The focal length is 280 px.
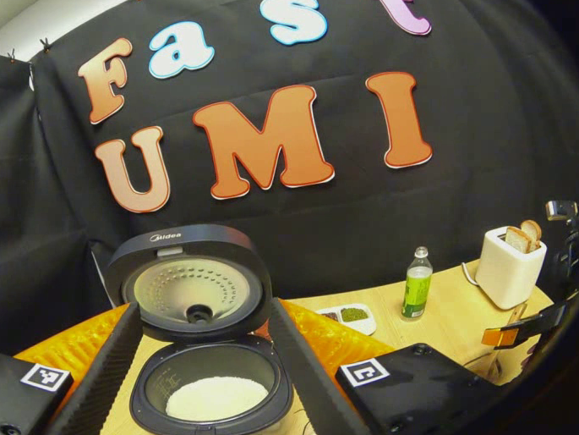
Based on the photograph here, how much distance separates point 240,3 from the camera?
602mm

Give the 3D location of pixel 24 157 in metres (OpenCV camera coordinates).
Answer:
(-0.995, -0.244, 0.631)

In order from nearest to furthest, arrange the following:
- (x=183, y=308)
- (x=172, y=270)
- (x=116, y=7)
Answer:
(x=172, y=270), (x=183, y=308), (x=116, y=7)

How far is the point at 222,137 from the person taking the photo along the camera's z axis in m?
0.739

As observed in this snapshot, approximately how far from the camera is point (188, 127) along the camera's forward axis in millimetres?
743

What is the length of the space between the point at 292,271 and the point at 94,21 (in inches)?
54.54

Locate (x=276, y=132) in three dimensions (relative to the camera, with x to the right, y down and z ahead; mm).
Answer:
(-26, -265, 720)

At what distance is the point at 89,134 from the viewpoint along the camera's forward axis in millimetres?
787

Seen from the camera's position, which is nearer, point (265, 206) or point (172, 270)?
point (172, 270)

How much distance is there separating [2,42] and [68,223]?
1.363m

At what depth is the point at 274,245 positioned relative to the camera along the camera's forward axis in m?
0.832

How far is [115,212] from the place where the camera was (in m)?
0.937

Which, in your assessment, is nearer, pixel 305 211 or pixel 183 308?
pixel 183 308

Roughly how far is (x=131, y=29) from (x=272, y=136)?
735 millimetres

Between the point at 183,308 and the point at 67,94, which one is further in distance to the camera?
the point at 67,94

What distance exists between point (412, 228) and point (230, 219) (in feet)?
1.884

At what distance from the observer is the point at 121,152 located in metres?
0.800

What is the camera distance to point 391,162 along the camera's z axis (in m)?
0.722

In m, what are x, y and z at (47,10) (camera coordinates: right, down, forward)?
(-1.133, -1.259, 0.546)

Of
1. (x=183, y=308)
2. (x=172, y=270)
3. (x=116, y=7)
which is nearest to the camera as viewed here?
(x=172, y=270)

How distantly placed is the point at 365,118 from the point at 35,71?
4.771ft

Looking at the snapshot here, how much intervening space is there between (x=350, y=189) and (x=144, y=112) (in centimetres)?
71.6

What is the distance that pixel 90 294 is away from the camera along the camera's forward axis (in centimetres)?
89.6
